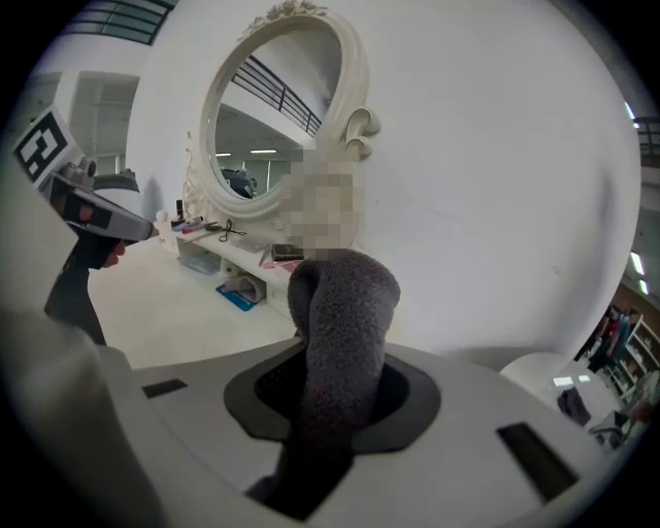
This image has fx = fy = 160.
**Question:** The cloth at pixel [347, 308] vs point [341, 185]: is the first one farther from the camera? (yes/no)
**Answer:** No.

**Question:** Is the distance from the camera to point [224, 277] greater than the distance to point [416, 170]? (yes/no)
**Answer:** Yes.

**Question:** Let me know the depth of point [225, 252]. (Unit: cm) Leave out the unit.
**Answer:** 30

